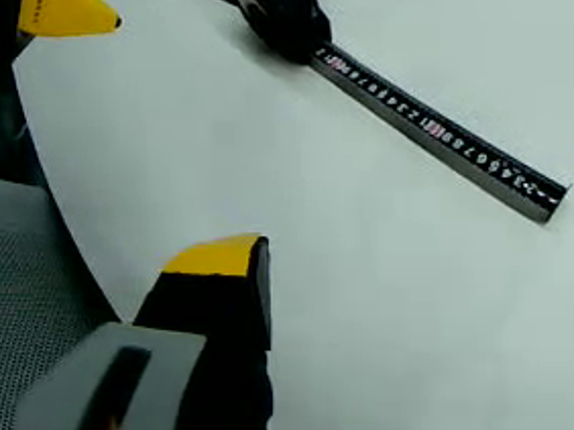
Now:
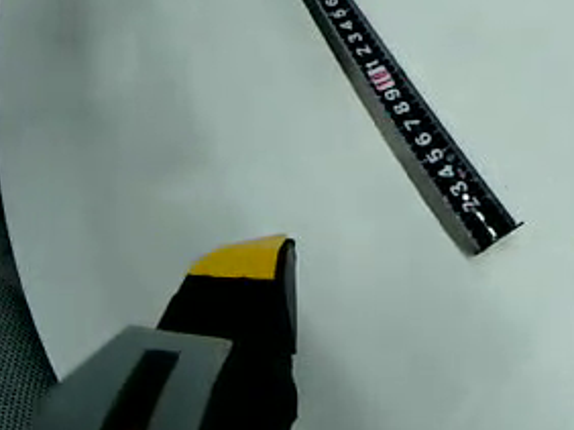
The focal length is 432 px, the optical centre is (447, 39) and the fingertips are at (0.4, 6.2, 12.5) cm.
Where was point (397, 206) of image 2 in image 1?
[473, 212]
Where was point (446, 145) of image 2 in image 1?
[498, 156]
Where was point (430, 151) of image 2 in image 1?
[490, 165]
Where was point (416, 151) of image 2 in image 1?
[481, 168]
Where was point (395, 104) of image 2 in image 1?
[453, 143]
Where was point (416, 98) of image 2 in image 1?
[464, 133]
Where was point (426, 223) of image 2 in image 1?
[499, 213]
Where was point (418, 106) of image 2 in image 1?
[468, 138]
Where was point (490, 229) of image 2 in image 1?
[550, 199]
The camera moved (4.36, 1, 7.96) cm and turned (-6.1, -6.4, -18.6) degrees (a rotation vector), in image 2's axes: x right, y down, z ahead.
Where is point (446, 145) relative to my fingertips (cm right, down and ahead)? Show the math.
Match in image 1: (498, 156)
Lens distortion: small
Corrected for the turn = (498, 156) rotated by (6.1, 6.4, 18.6) degrees = (512, 128)
Shift in x = 512 - 446 = 66 px
Pixels from centre = 512 - 447 = 65 px
Depth = (focal length * move right - pixels from centre * move ahead) / shift = (432 * 4.36 - 65 * 7.96) / 66 = (1883.52 - 517.4) / 66 = 1366.12 / 66 = 20.7 cm
Right of the camera = (x - centre x) * depth / focal length = (446 - 447) * 20.7 / 432 = 0.0 cm
Down from the camera = (y - centre y) * depth / focal length = (145 - 39) * 20.7 / 432 = 5.1 cm
From the fingertips = (right, down, depth) - fingertips = (0.0, 5.1, 20.7) - (0.4, 6.2, 12.5) = (-0.4, -1.1, 8.2) cm
Between the fingers? no
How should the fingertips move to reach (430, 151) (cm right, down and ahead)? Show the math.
Match in image 1: (490, 165)
Lens distortion: small
Corrected for the turn = (490, 165) rotated by (6.1, 6.4, 18.6) degrees = (502, 133)
Shift in x = 502 - 430 = 72 px
Pixels from centre = 502 - 447 = 55 px
Depth = (focal length * move right - pixels from centre * move ahead) / shift = (432 * 4.36 - 55 * 7.96) / 72 = (1883.52 - 437.8) / 72 = 1445.72 / 72 = 20.1 cm
Right of the camera = (x - centre x) * depth / focal length = (430 - 447) * 20.1 / 432 = -0.8 cm
Down from the camera = (y - centre y) * depth / focal length = (151 - 39) * 20.1 / 432 = 5.2 cm
From the fingertips = (right, down, depth) - fingertips = (-0.8, 5.2, 20.1) - (0.4, 6.2, 12.5) = (-1.2, -1.0, 7.6) cm
Between the fingers? no
